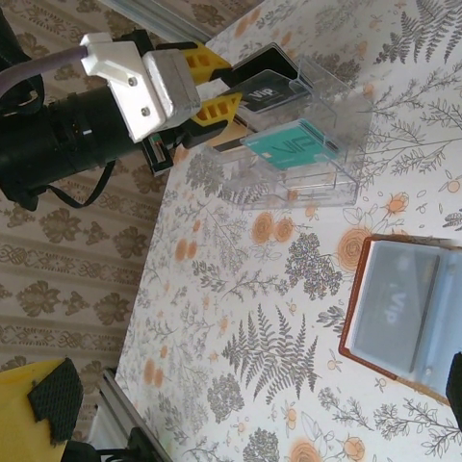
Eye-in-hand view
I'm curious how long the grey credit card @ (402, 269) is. About 0.095 m.
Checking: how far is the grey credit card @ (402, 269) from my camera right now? About 0.286 m.
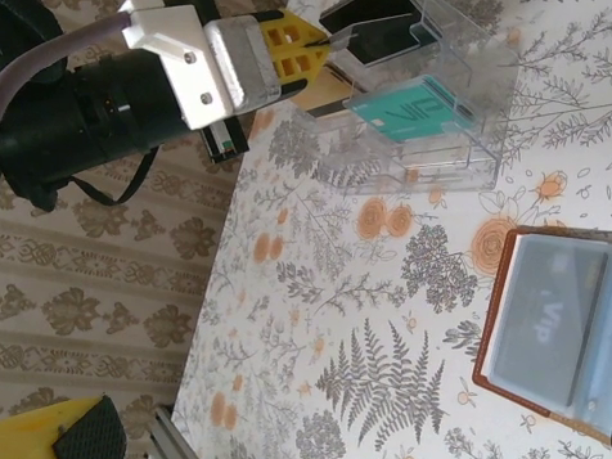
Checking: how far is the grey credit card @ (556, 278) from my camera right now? About 0.290 m.
